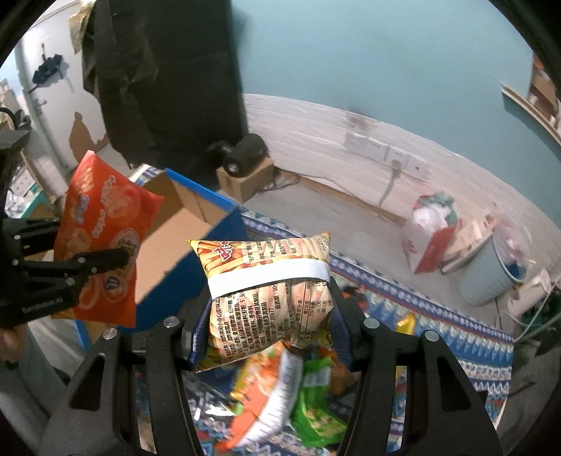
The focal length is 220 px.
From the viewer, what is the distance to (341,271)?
0.334 metres

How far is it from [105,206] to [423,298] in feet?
1.417

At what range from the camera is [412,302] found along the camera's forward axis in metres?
0.283

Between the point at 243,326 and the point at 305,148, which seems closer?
the point at 243,326

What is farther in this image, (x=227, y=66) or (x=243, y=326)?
(x=227, y=66)

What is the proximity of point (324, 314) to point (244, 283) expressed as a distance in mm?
37

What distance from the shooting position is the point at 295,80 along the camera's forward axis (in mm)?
692

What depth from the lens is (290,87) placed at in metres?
0.725

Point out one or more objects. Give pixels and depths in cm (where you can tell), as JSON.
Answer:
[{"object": "yellow fries-print snack bag", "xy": [267, 295], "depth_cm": 8.2}, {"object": "light blue bin", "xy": [491, 274]}]

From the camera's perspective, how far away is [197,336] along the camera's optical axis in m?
0.067

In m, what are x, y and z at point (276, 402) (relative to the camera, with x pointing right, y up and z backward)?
(0.005, -0.185, -0.172)

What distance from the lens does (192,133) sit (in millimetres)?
771

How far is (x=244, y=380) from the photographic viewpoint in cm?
22.4

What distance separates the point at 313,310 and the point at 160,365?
0.063 m

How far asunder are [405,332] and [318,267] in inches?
10.31

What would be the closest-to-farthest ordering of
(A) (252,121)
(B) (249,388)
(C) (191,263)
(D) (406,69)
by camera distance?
(B) (249,388)
(C) (191,263)
(D) (406,69)
(A) (252,121)

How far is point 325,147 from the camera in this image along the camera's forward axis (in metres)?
0.837

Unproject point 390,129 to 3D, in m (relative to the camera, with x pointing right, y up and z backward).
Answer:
(0.412, 0.339, -0.616)
